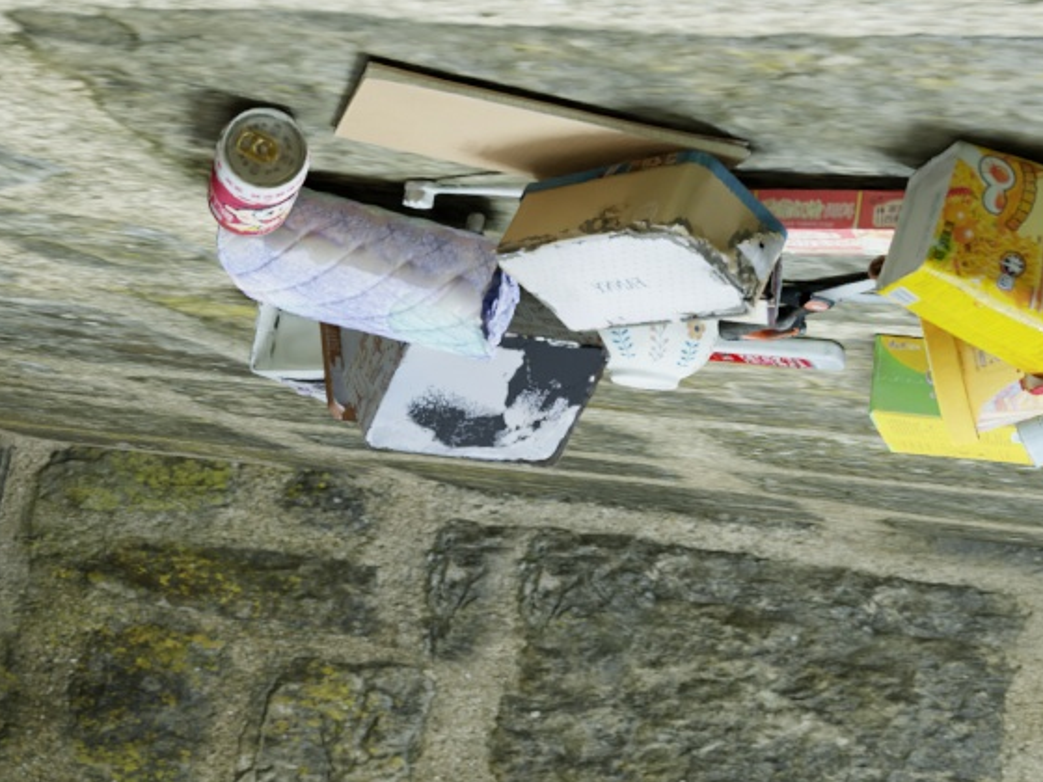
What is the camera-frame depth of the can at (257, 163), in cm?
103.9
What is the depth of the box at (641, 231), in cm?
98.3
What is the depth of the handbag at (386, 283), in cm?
116.9
